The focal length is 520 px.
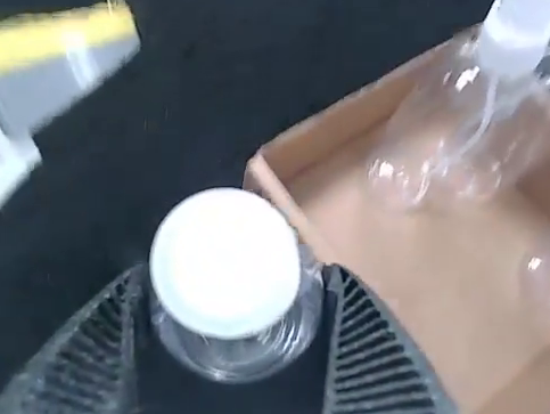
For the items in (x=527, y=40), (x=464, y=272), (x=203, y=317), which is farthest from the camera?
(x=464, y=272)

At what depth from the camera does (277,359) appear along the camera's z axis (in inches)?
4.62

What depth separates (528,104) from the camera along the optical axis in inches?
8.97

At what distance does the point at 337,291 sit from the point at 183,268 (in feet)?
0.125

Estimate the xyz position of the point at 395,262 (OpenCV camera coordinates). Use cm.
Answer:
(6.1, 2.8, 26.7)

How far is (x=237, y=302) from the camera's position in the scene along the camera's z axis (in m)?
0.100

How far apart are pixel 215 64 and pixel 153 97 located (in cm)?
4.2

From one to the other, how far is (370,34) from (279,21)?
56mm

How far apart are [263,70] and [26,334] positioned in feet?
0.611

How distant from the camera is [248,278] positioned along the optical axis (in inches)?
3.98

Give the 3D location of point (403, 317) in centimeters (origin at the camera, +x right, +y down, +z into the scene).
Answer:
(6.3, 5.4, 25.8)

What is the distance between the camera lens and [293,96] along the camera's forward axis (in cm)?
29.4

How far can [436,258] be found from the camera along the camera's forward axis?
10.63 inches

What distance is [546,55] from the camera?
0.208 m

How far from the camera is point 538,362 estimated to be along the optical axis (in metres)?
0.248

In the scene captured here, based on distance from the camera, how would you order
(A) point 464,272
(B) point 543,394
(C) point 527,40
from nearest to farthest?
(C) point 527,40 → (B) point 543,394 → (A) point 464,272

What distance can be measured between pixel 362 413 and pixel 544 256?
22.6 cm

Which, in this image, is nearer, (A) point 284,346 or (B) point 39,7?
(A) point 284,346

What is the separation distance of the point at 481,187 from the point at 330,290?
0.194 m

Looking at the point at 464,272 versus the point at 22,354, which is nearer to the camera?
the point at 22,354

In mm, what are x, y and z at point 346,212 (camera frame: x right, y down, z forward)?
(37, 3, 272)

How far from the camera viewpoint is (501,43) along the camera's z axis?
19.9 centimetres

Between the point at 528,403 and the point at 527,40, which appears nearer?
the point at 527,40
